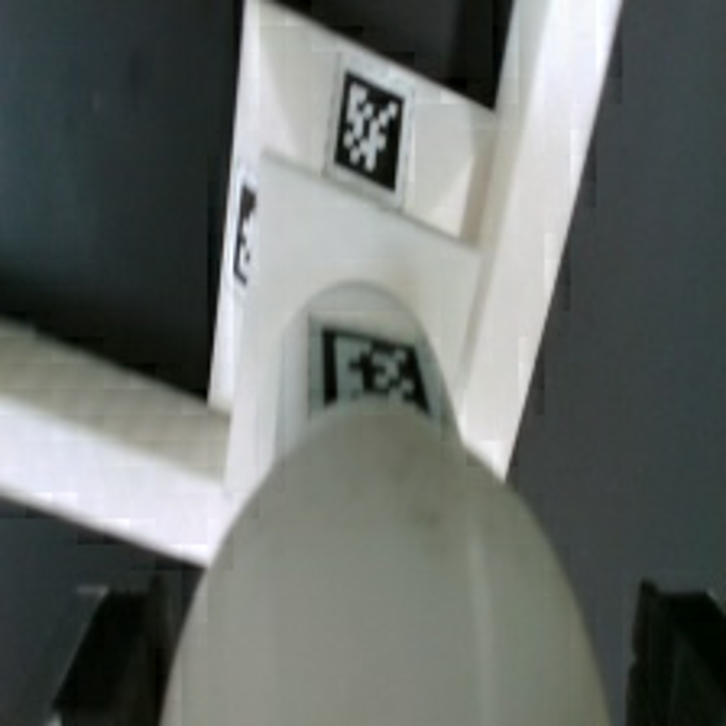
Q1. What's the depth of point (474,669) in this frame? Reply in plain English.
A1. The camera sees point (474,669) at a depth of 5.3 cm.

Q2. What's the depth of point (643,283) in this frame? Reply in plain English.
A2. The camera sees point (643,283) at a depth of 20.0 cm.

Q3. What's the depth of point (46,500) in this frame? Reply in plain English.
A3. The camera sees point (46,500) at a depth of 17.5 cm.

Q4. What's the depth of point (445,351) in this frame? Reply in plain English.
A4. The camera sees point (445,351) at a depth of 13.4 cm.

Q5. What's the depth of point (124,497) in this frame? Reply in plain English.
A5. The camera sees point (124,497) at a depth of 17.6 cm.

Q6. What's the depth of point (115,157) in this frame? Reply in plain English.
A6. The camera sees point (115,157) at a depth of 18.1 cm.

Q7. What's the depth of point (617,390) in this frame? Reply in plain English.
A7. The range from the camera to point (617,390) is 21.0 cm.

Q8. What is the true 3D distance from point (124,497) to point (474,669)? Reply in plain English.
A8. The direct distance between point (124,497) and point (474,669) works out to 15.6 cm.

